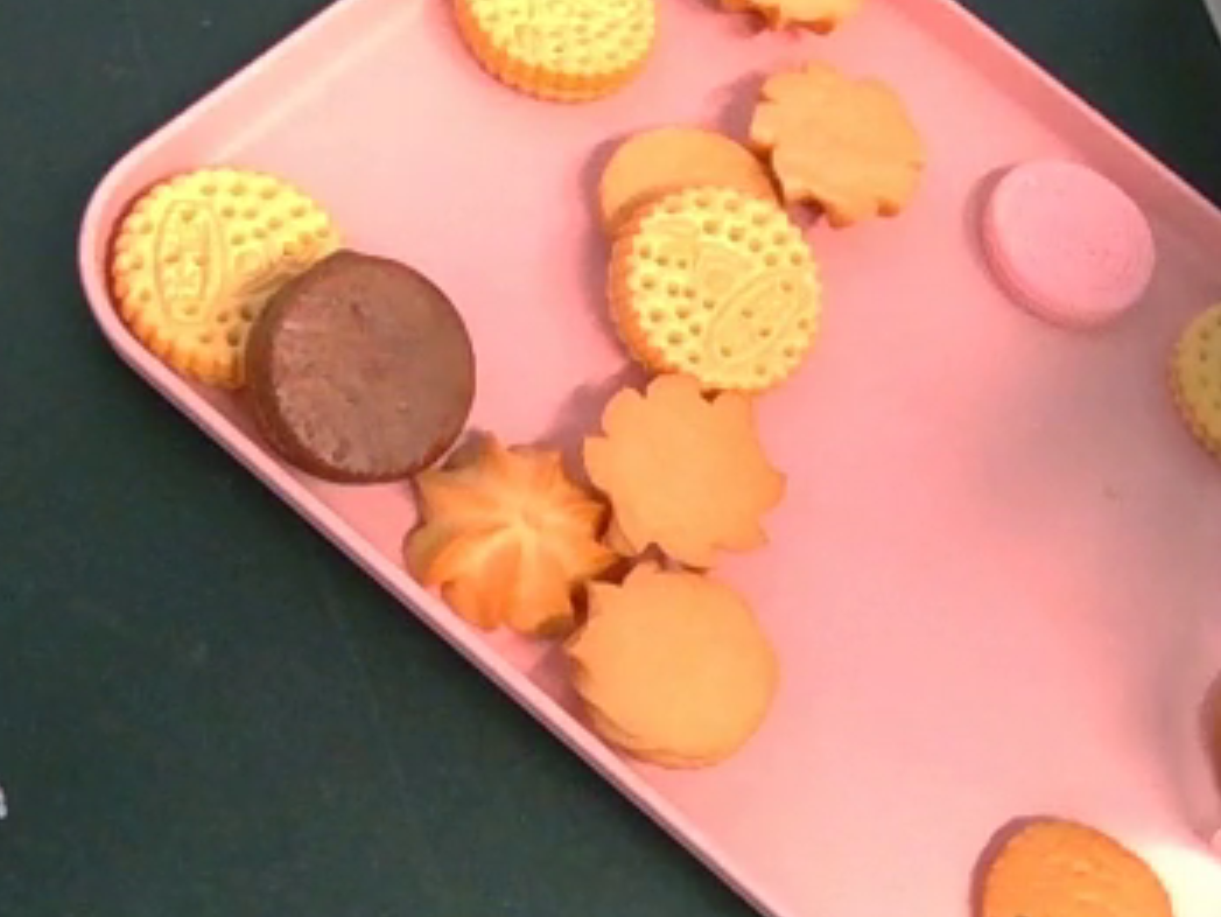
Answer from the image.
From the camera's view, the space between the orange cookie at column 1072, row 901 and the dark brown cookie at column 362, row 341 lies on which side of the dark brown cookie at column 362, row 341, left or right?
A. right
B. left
A
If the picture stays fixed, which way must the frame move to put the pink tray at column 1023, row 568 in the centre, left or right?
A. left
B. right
B
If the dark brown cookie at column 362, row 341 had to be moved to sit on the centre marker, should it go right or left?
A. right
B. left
A
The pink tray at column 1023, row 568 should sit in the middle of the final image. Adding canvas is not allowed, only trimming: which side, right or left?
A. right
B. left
B
